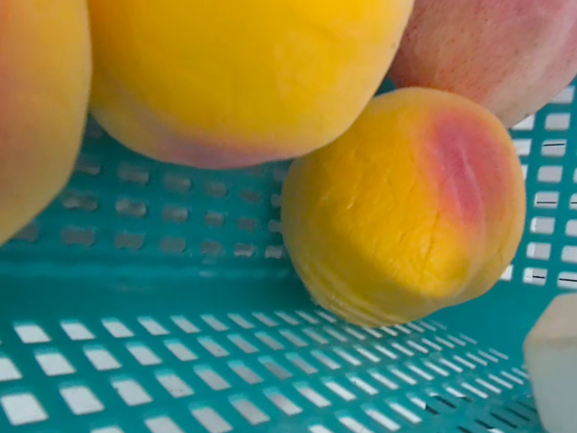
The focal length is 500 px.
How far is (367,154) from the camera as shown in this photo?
146 millimetres

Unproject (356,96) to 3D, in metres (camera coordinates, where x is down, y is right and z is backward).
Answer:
(-0.023, 0.014, -0.110)

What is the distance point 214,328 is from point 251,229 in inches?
1.79

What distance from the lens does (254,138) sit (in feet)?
0.342

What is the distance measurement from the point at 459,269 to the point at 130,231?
0.309 ft

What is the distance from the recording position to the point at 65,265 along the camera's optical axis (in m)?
0.129

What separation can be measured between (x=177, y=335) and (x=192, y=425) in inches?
1.30

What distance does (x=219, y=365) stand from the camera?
0.395 ft

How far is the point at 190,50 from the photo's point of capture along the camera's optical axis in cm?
9.1

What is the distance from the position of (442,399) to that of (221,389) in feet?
0.227

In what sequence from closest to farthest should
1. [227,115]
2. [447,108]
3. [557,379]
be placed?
[227,115]
[557,379]
[447,108]

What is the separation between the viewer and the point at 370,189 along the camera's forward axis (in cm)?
14.5

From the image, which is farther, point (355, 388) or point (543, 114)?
point (543, 114)

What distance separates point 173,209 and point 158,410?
0.068 meters

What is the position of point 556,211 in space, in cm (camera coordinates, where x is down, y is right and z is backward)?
(0.0, 10.9, -22.0)

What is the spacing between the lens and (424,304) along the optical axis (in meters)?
0.150

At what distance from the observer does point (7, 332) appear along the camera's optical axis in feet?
0.338

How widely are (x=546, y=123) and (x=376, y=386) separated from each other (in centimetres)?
14.3

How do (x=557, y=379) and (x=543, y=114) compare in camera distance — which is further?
(x=543, y=114)

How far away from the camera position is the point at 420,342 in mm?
186

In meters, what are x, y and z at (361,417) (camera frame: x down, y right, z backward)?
(0.046, 0.018, -0.120)

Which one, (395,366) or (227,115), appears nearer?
(227,115)

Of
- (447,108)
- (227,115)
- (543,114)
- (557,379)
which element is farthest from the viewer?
(543,114)
